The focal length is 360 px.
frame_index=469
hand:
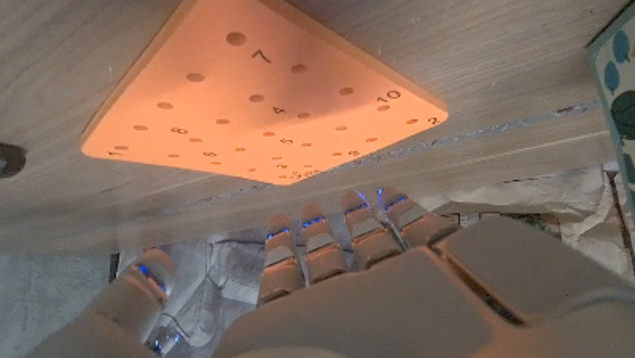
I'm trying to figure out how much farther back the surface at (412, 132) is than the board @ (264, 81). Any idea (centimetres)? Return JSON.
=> {"estimate_cm": 8.7}
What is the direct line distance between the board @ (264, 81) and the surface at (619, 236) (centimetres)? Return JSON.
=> {"estimate_cm": 52.4}
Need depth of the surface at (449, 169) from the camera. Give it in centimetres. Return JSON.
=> {"estimate_cm": 47.0}
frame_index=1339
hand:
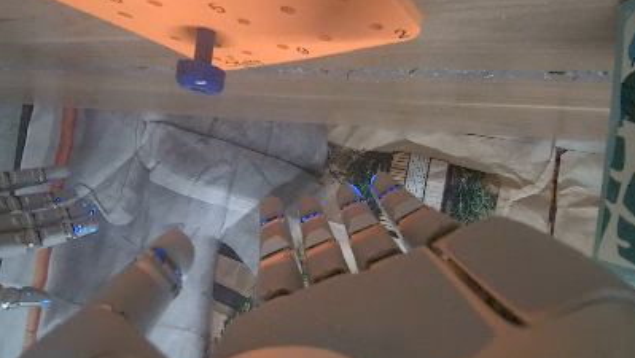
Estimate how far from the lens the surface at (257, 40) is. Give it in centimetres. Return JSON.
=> {"estimate_cm": 27.1}
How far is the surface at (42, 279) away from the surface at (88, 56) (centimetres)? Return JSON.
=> {"estimate_cm": 64.6}
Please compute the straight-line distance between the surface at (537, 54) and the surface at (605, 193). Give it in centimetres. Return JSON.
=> {"estimate_cm": 11.9}
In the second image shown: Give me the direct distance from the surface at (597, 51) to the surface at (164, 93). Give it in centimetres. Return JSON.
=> {"estimate_cm": 52.2}
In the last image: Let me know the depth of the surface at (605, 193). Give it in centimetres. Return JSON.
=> {"estimate_cm": 18.1}
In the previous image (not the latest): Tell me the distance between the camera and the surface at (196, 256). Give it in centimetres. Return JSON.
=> {"estimate_cm": 84.4}
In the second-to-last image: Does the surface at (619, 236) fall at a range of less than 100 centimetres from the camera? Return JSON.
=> {"estimate": true}
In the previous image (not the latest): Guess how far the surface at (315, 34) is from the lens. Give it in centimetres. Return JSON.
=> {"estimate_cm": 18.9}
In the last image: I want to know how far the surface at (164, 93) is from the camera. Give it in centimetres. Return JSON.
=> {"estimate_cm": 54.6}
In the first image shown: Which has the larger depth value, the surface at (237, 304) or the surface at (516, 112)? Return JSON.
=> {"estimate": "surface at (237, 304)"}
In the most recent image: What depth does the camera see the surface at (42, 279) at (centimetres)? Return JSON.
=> {"estimate_cm": 81.6}
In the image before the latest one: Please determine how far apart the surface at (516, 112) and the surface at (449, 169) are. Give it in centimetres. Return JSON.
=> {"estimate_cm": 16.5}
